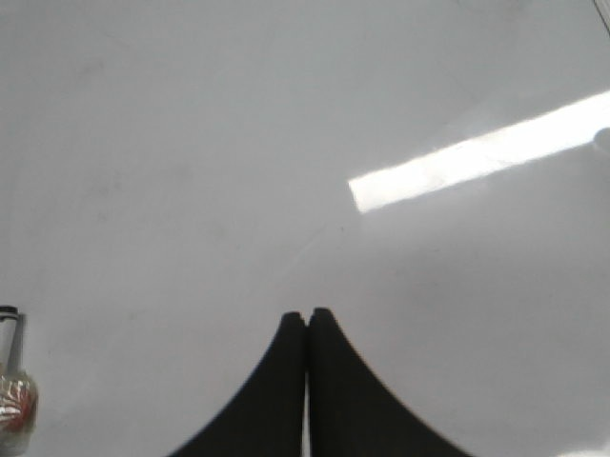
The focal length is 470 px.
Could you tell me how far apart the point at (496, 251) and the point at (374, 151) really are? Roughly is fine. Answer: roughly 91 millimetres
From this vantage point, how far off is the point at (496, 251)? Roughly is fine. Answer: roughly 247 millimetres
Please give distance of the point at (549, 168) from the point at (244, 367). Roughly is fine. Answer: roughly 203 millimetres
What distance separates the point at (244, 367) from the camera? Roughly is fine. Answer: roughly 276 millimetres
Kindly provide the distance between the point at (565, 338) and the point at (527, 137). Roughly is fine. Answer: roughly 107 millimetres
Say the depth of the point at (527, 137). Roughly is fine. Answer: roughly 257 millimetres
